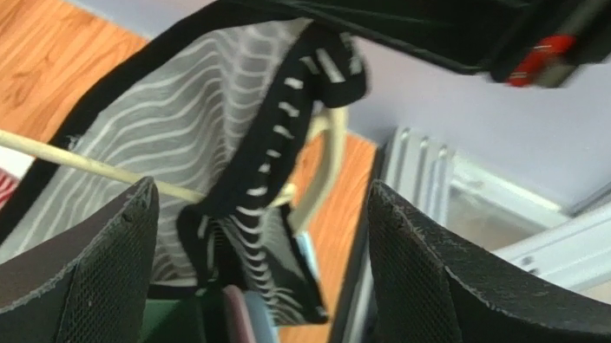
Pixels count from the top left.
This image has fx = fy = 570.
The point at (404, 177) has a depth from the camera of 768 mm.
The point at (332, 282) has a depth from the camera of 649 mm.
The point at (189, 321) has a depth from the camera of 270 mm.
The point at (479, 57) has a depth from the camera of 156 mm.
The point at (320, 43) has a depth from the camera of 171 mm.
